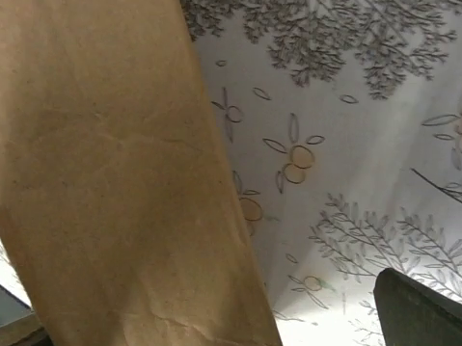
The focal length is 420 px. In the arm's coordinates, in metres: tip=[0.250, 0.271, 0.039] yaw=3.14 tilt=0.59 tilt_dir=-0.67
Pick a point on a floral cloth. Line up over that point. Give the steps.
Floral cloth: pixel (440, 114)
Spot straight below the gripper: (296, 230)
Error right in the image ≈ 0.047 m
Error up in the image ≈ 0.055 m
Image right, in the arm's axes = (cos(yaw), sin(yaw)) = (cos(3.14), sin(3.14)) = (-1.000, 0.002)
Image up, in the arm's axes = (-sin(yaw), cos(yaw)) = (-0.002, -1.000)
Move = error right × image right + error up × image up = 0.047 × (-1.000, 0.002) + 0.055 × (-0.002, -1.000) = (-0.047, -0.055) m
Goal = tip + move = (0.250, 0.271) + (-0.047, -0.055) = (0.203, 0.216) m
Length of the move = √((-0.047)² + (-0.055)²) = 0.072 m
Lined up to begin with (within 0.02 m)? 0.072 ≥ 0.02, so no
